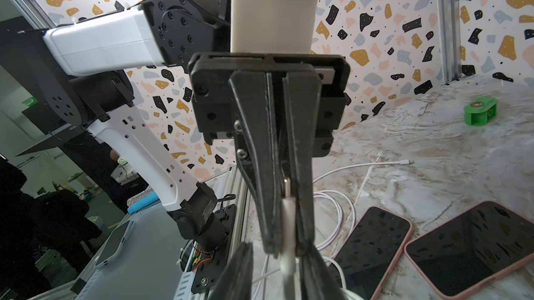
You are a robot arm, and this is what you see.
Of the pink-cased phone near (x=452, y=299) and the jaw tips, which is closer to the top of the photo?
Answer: The jaw tips are closer to the top edge than the pink-cased phone near (x=452, y=299).
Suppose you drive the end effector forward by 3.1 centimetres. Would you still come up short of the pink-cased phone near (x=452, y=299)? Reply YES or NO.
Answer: YES
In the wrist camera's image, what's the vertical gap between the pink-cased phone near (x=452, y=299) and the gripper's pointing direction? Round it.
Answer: Roughly 17 centimetres down.
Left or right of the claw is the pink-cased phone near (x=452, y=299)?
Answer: Hmm, right.
